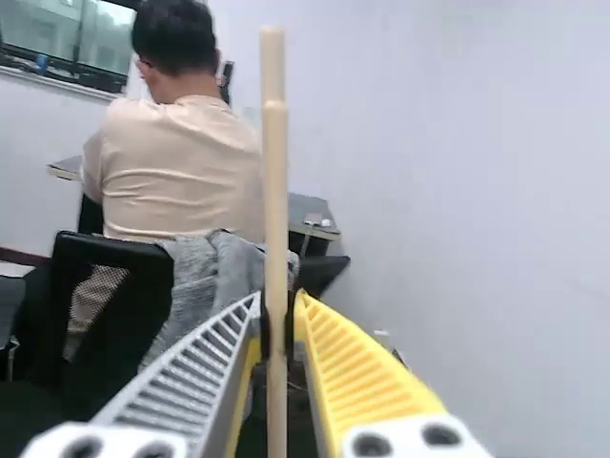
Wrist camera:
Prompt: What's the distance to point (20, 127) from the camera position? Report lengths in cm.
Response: 201.2 cm.

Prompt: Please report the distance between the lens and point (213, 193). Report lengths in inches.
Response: 32.0 in.

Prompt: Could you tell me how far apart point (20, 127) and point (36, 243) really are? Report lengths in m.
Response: 0.572 m.

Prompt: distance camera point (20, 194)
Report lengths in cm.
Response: 208.6 cm.

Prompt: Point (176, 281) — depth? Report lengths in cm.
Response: 55.9 cm.

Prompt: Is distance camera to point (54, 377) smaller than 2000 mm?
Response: Yes.

